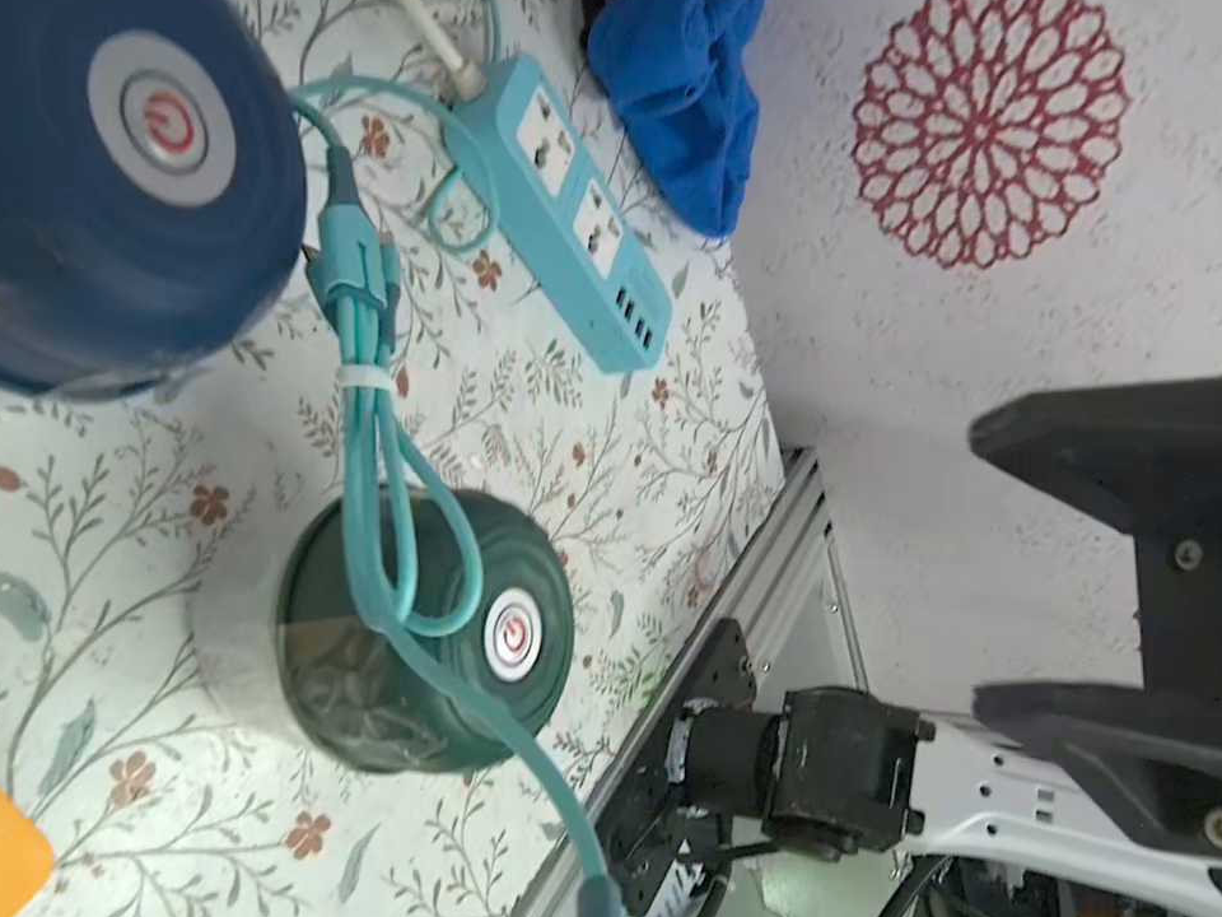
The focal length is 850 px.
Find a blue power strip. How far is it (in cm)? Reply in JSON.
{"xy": [561, 226], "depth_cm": 38.9}
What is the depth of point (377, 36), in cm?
34.6
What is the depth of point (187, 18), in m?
0.171
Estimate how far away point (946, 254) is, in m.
0.621
